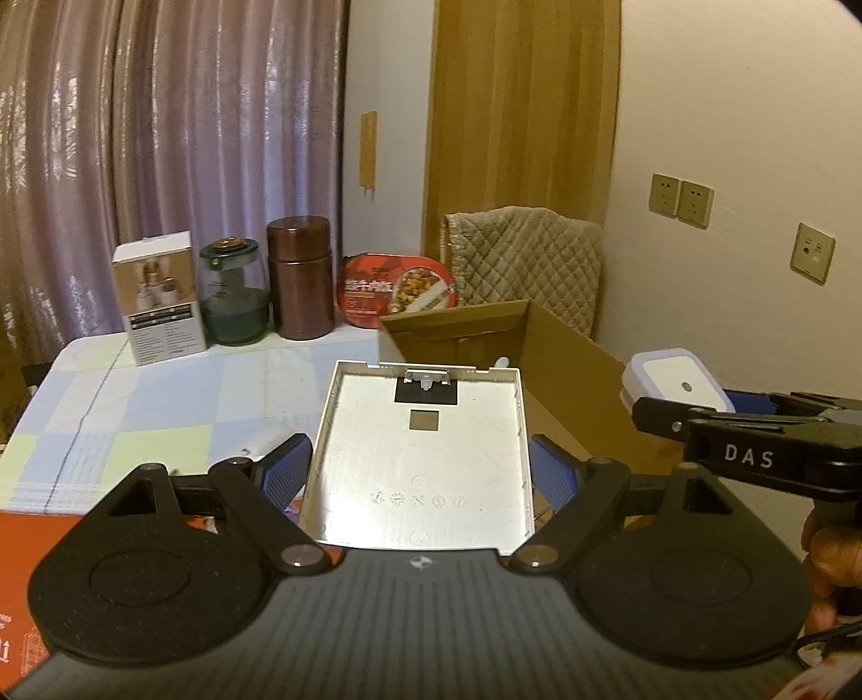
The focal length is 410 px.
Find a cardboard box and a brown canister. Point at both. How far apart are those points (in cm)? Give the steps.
Cardboard box: at (154, 271), depth ≈ 50.2 cm
Brown canister: at (300, 256), depth ≈ 60.5 cm
Difference across the image ≈ 21.3 cm
Depth difference = 60.5 - 50.2 = 10.3 cm
Total distance = √(difference across the image² + depth difference²) = √(21.3² + 10.3²) = 23.7 cm
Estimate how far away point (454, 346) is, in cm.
50.9
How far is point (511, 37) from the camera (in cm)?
63.1
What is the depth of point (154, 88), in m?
0.95
